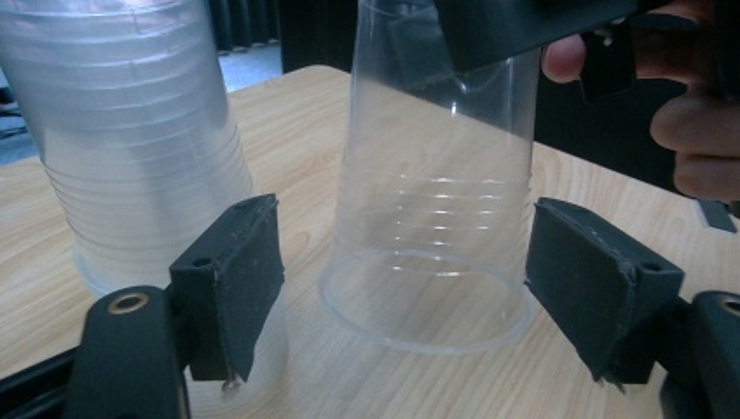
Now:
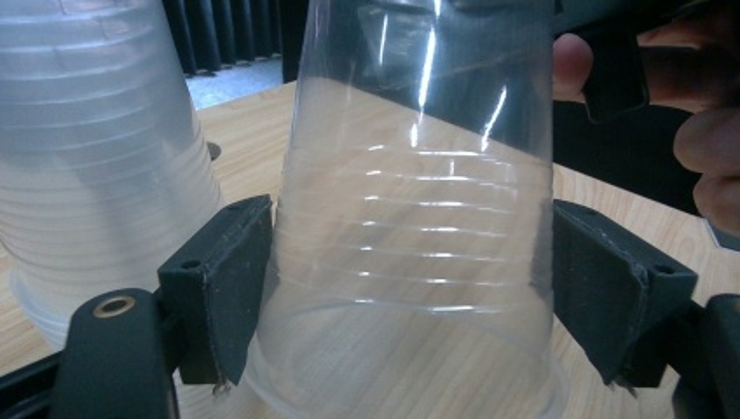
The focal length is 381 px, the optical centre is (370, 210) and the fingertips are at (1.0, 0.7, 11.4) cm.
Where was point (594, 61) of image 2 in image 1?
[586, 57]
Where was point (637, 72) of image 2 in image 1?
[628, 60]
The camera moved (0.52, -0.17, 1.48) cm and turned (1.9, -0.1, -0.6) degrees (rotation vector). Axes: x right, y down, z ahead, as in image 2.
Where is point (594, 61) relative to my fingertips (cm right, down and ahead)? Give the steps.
In image 1: (586, 57)
Lens distortion: small, but the parallax is too slight for a reliable depth
Depth ~ 12.5 cm
Right of the camera = (x - centre x) * depth / focal length = (594 - 370) * 12.5 / 381 = 7.3 cm
Down from the camera = (y - centre y) * depth / focal length = (61 - 210) * 12.5 / 381 = -4.9 cm
Offset = (right, down, depth) - fingertips = (7.3, -4.9, 12.5) - (1.0, 0.7, 11.4) = (6.3, -5.6, 1.1) cm
Is that point where the fingertips would close? no
